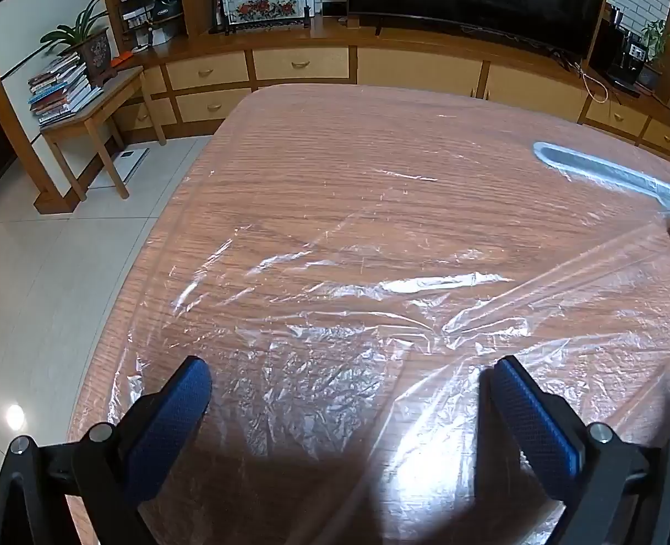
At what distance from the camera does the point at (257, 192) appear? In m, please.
Relative to the camera, the point at (257, 192) sits at a depth of 0.17 m.

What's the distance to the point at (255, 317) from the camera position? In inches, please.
Relative to the camera, the point at (255, 317) sits at a depth of 5 in.

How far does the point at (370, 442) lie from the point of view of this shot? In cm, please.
The depth of the point at (370, 442) is 10 cm.

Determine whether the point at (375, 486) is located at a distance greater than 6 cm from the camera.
Yep

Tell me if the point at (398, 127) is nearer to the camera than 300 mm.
Yep

